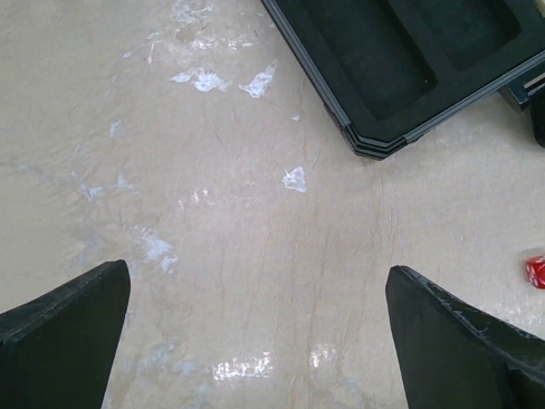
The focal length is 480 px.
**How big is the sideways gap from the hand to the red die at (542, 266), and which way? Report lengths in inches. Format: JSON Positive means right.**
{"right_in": 6.7}

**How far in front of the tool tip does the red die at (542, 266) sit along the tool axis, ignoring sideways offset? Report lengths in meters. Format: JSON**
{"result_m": 0.085}

